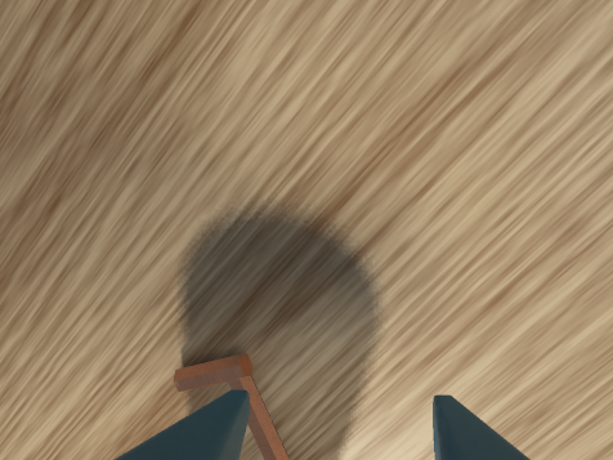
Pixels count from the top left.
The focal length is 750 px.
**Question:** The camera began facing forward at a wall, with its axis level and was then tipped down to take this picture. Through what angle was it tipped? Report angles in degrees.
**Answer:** 63 degrees

